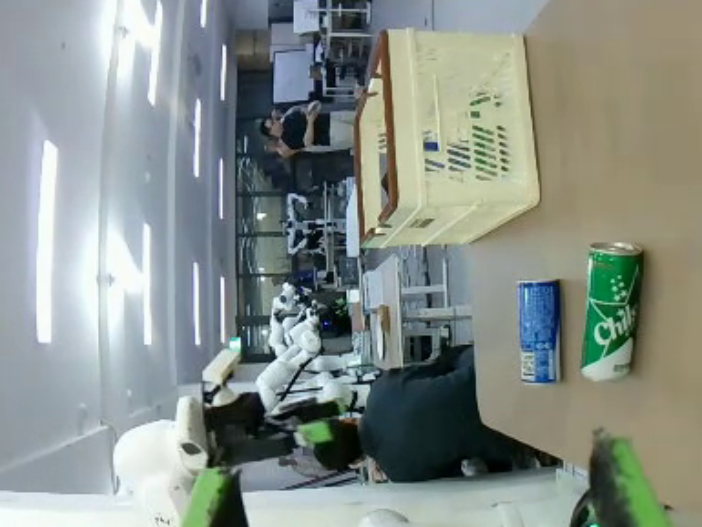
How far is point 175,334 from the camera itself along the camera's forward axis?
4.759m

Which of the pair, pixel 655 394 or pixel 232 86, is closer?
pixel 655 394

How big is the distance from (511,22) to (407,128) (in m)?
2.622

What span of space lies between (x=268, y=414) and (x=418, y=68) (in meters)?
0.497

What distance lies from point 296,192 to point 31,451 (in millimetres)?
3083

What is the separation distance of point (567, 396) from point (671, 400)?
0.250 metres

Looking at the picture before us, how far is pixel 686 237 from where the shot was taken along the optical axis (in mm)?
518

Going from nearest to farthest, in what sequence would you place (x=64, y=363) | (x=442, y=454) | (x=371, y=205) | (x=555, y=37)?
(x=555, y=37) < (x=371, y=205) < (x=442, y=454) < (x=64, y=363)

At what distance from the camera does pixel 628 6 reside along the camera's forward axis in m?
0.586

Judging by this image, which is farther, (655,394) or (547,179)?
(547,179)

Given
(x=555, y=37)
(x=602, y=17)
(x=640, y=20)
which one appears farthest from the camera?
(x=555, y=37)

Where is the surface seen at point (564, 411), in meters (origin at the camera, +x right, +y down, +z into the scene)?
(0.272, 0.190, 0.799)

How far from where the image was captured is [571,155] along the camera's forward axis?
0.752 m

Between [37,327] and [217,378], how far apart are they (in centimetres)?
257.0

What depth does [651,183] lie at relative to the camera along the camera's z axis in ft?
1.880

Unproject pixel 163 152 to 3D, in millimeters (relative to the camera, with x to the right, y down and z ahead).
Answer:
(-1429, -838, 4806)

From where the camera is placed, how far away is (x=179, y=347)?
15.810 ft

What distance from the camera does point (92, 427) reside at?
347.9 centimetres

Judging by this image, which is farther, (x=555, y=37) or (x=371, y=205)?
(x=371, y=205)

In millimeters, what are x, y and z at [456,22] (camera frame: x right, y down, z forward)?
(681, -1621, 4178)

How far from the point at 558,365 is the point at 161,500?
55.4cm

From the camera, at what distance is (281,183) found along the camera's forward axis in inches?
209.56

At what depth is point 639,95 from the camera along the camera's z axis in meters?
0.582
